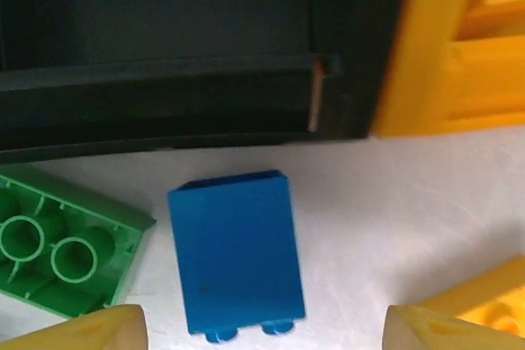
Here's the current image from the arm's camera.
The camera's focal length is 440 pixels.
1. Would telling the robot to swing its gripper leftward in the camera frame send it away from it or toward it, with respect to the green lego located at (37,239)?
toward it
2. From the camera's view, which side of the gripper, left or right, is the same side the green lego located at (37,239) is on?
left
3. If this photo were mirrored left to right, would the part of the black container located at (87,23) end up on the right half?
yes
